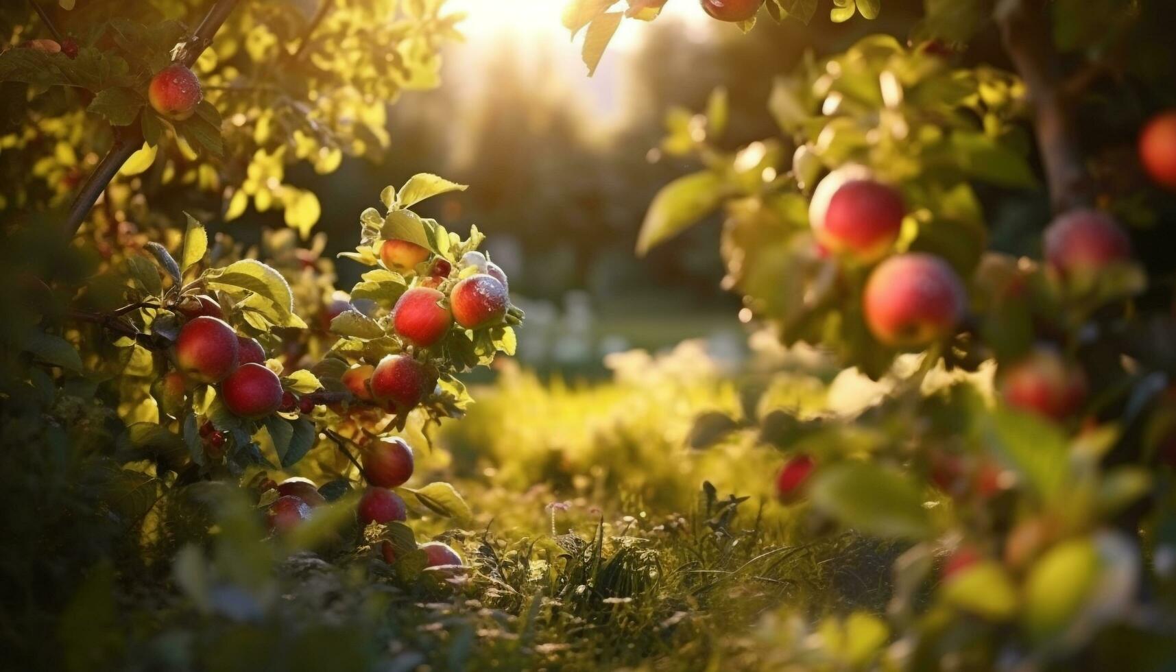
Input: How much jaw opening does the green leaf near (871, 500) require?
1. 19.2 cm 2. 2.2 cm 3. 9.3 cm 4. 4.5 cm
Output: 4
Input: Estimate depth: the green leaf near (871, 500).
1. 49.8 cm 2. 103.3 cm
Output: 2
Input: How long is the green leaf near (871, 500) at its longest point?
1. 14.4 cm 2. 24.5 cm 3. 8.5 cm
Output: 3
